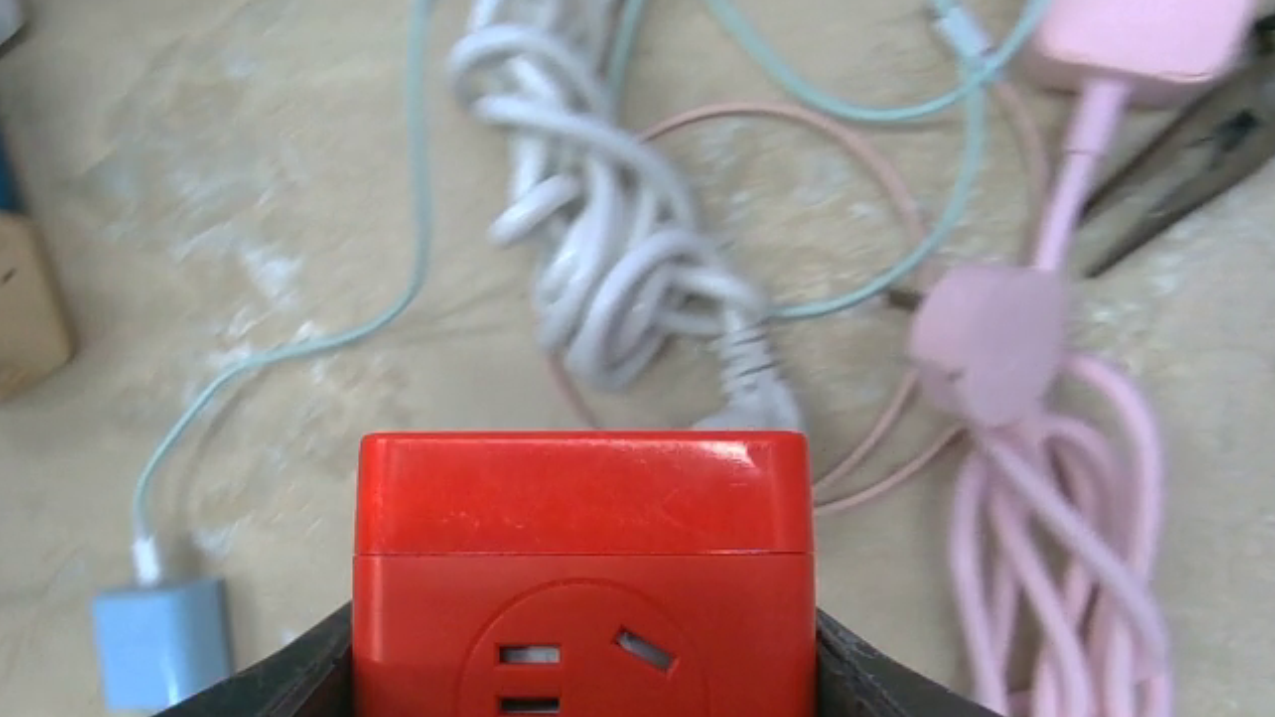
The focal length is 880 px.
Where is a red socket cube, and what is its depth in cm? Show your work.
Position in the image: (583, 673)
Edge pixels: (355, 669), (814, 669)
Apparent size = 814 - 355 = 459 px
Real size ≈ 5.7 cm
Distance = focal length · real size / apparent size = 880 · 5.7 / 459 = 10.9 cm
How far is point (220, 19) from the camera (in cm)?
30.2
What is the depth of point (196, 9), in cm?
30.4
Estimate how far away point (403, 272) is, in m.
0.292
